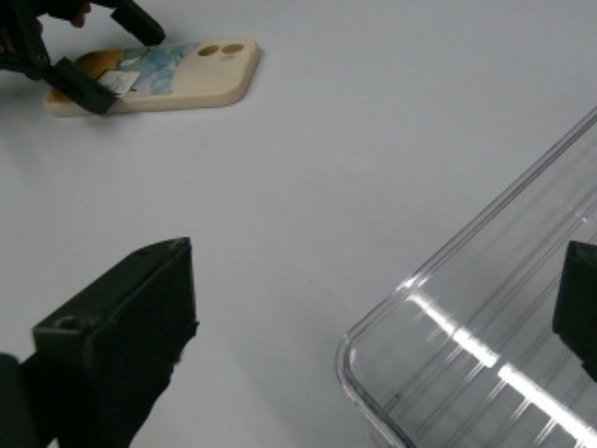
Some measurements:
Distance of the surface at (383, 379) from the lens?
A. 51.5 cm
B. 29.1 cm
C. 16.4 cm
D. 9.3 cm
C
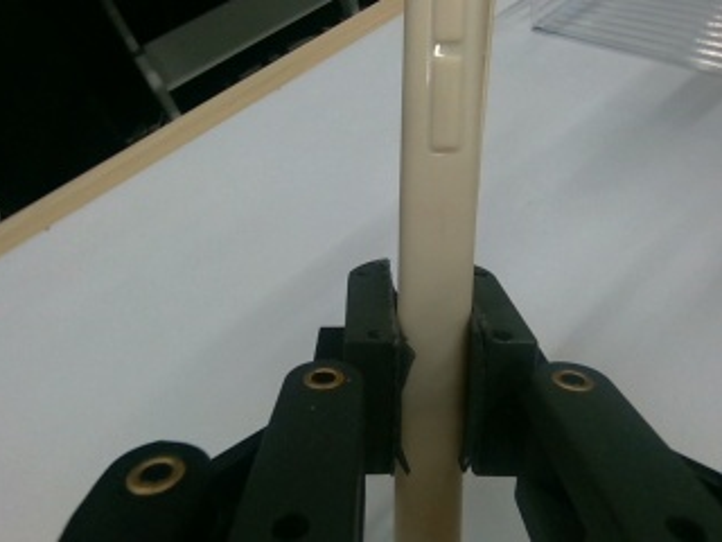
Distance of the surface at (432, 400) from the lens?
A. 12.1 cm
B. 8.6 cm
B
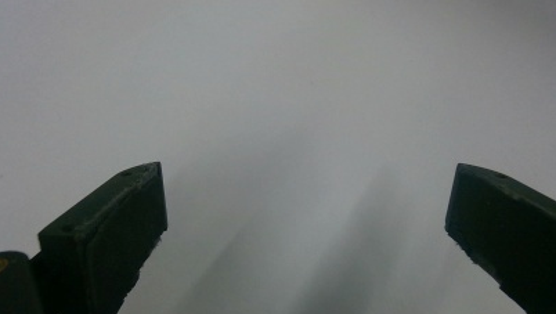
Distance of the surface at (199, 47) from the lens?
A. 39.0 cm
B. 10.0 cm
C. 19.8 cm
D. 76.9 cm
C
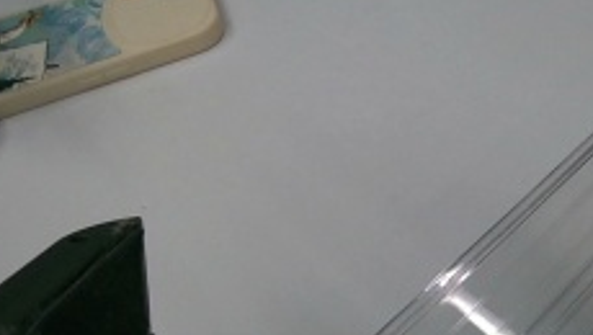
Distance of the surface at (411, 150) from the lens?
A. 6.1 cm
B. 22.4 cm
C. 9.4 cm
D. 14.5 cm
B
